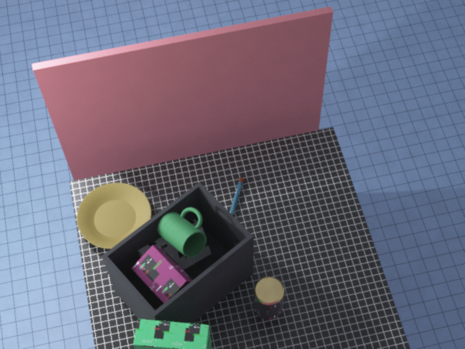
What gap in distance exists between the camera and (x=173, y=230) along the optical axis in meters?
2.001

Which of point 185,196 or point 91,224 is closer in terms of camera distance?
point 185,196

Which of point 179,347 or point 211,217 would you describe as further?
point 211,217

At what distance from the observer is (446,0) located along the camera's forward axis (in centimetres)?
354.6

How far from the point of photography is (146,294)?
7.110 feet

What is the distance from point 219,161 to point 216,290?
1.402 ft

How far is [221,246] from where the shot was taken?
223.2cm

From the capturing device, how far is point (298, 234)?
7.372 feet

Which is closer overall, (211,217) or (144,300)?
(144,300)

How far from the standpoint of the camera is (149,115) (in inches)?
94.24

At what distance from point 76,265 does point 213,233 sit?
2.998 ft

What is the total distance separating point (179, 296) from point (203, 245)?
147mm

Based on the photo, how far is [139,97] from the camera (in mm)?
2314

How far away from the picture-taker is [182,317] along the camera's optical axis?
204.4cm

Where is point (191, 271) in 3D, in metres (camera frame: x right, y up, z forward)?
(-0.107, -0.252, 2.197)

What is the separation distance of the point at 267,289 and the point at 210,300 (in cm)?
15.3

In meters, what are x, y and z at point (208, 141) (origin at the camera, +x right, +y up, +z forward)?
(-0.074, 0.101, 2.581)
